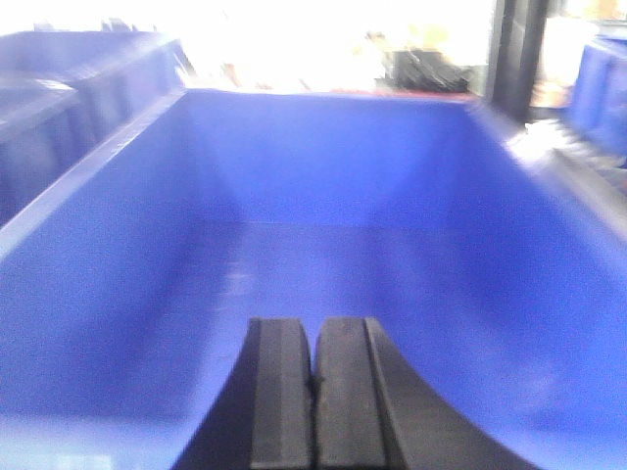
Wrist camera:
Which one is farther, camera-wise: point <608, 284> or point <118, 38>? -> point <118, 38>
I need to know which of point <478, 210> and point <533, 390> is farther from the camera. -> point <478, 210>
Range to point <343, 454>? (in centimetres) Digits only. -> 8
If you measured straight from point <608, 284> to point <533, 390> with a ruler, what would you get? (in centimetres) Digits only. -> 12
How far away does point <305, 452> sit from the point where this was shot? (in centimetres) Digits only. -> 7
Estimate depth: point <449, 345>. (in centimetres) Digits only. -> 42
